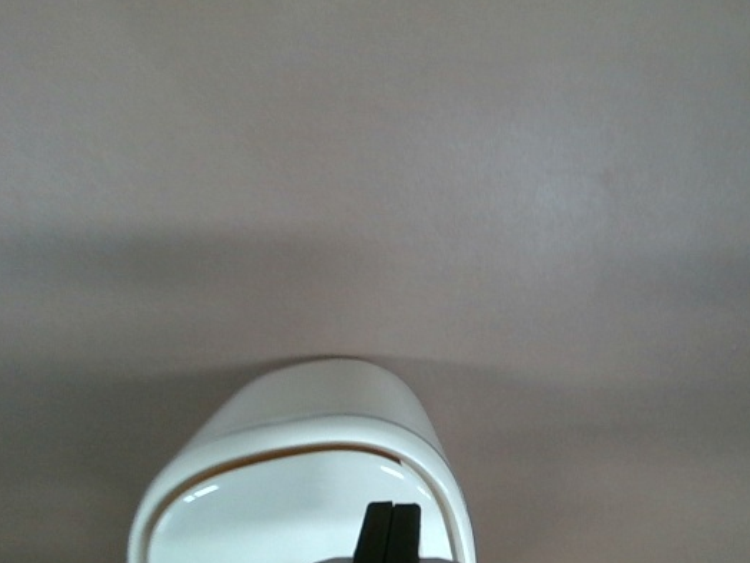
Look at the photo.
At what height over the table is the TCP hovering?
Around 18.3 centimetres.
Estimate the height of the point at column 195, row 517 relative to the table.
Around 13.4 centimetres.
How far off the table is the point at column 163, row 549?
Around 13.5 centimetres.
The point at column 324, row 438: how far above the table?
Around 13.4 centimetres.
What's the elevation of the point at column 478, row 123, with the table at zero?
Around 0.0 centimetres.
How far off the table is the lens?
Around 32.4 centimetres.
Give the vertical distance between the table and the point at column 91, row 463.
Around 0.0 centimetres.
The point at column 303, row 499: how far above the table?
Around 13.7 centimetres.
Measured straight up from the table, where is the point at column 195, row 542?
Around 13.5 centimetres.
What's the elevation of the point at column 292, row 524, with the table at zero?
Around 13.7 centimetres.
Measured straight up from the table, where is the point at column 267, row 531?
Around 13.6 centimetres.
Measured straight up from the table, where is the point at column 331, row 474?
Around 13.8 centimetres.
